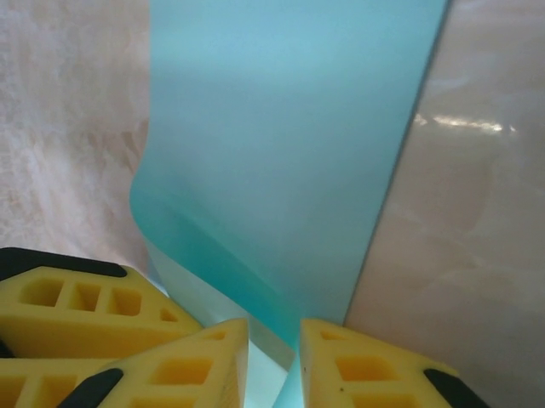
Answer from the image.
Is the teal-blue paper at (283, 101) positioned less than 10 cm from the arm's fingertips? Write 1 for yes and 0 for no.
1
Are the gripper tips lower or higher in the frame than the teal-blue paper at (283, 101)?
lower
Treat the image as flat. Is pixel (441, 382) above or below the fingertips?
below
